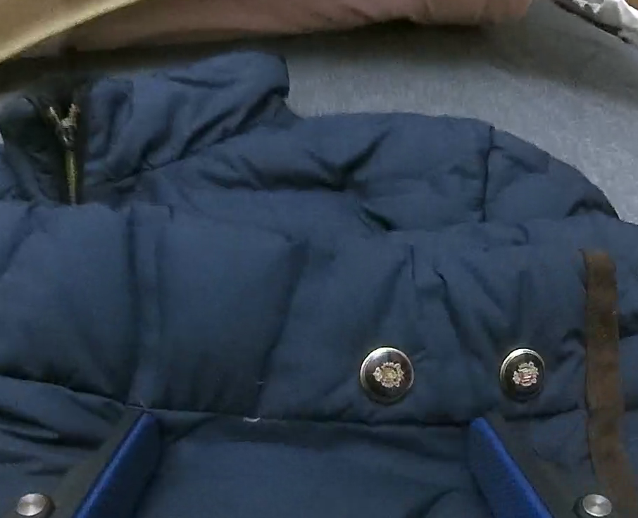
Q1. Say whether the spot at (615, 245) sits closer to the lens than the spot at (340, 338) does. True or false?
A1. false

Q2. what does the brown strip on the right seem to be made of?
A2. It seems to be made of fabric, like a strap or ribbon.

Q3. For this photo, is the spot at (323, 100) or the spot at (127, 41) closer to the camera?
A3. spot at (323, 100)

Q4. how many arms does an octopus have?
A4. An octopus has eight arms.

Q5. I'd like the distance from the camera to the folded navy jacket at (232, 306). (in millimetres) Number only.
A5. 120

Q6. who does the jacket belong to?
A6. Can't tell from the photo.

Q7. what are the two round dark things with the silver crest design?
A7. They look like decorative snap buttons on the clothing.

Q8. which is nearer, the spot at (436, 223) or the spot at (84, 443)
A8. spot at (84, 443)

